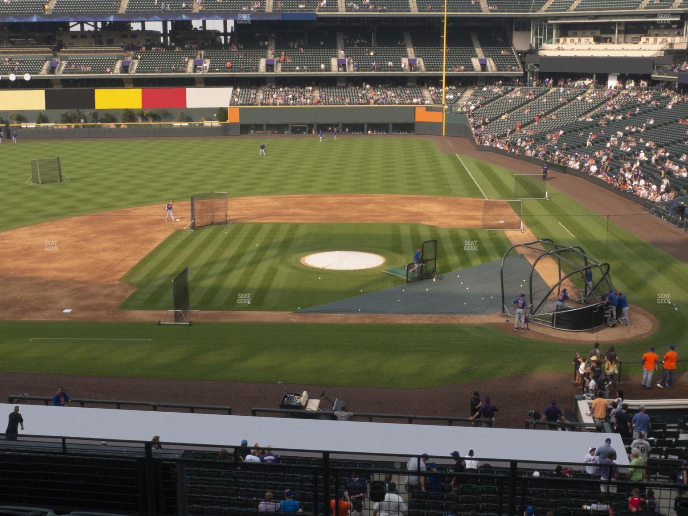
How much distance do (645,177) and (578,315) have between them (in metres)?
27.9

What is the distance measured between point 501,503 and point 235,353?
1746 cm

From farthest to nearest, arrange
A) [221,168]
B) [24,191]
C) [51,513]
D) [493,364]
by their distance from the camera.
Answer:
[221,168], [24,191], [493,364], [51,513]

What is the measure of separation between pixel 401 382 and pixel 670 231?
24.7 metres

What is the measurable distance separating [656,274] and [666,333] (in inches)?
290

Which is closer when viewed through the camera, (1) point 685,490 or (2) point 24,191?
(1) point 685,490

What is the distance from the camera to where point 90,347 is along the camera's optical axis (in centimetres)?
2612

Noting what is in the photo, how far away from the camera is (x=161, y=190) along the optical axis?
53.5 metres

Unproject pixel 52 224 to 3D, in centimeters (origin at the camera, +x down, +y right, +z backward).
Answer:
(-183, -1582, -4355)

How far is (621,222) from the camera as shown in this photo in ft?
144

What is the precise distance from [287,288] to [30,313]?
9676mm

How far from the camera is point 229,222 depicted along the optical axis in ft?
144

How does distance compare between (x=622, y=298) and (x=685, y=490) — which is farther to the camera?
(x=622, y=298)

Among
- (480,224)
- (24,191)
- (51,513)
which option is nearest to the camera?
(51,513)

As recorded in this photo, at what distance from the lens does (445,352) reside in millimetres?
25550

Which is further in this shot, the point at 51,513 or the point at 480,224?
the point at 480,224

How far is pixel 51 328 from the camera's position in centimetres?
2798

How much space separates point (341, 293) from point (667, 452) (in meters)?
16.2

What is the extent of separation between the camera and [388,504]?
9527mm

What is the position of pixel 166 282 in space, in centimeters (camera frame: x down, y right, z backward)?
(102, -729, -3288)

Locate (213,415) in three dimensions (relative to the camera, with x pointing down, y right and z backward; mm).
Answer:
(3061, -2548, -15586)

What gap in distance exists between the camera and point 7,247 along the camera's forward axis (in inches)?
1522

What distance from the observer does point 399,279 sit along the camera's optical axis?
33262 millimetres
